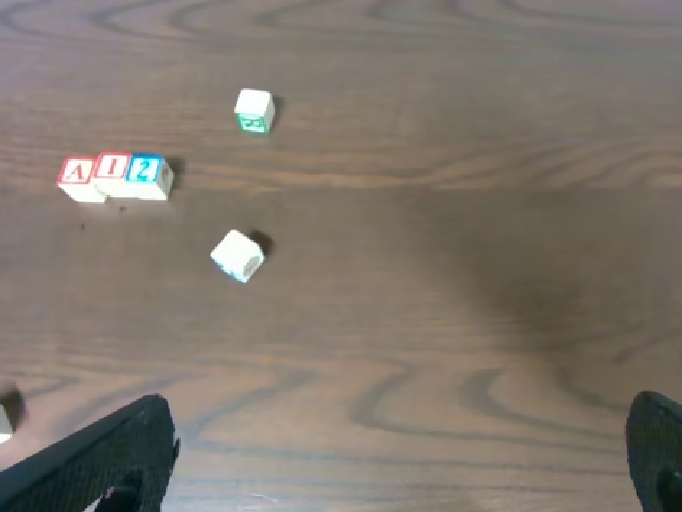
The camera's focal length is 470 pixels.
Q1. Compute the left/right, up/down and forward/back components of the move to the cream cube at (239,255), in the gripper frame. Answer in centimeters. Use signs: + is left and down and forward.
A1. [13.4, 9.3, 29.5]

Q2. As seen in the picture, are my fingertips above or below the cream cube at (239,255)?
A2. below

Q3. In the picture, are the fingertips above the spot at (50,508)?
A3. yes

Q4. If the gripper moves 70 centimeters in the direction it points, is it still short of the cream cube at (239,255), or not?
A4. no

